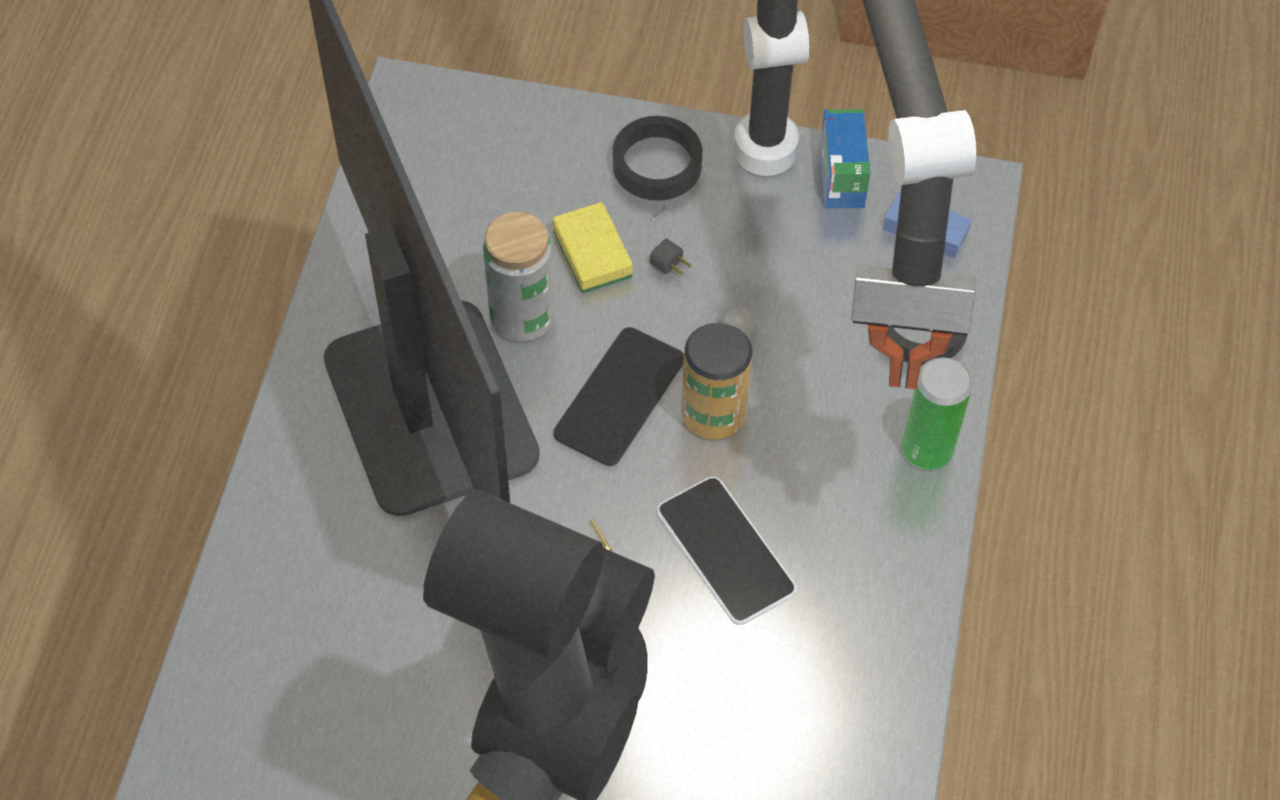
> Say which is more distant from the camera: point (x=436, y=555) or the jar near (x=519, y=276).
The jar near (x=519, y=276)
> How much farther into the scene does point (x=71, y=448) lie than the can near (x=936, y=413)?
Around 117 centimeters
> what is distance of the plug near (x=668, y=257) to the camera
Around 216 centimeters
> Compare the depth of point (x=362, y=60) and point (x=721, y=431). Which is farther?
Point (x=362, y=60)
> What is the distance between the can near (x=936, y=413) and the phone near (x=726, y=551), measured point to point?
Around 24 centimeters
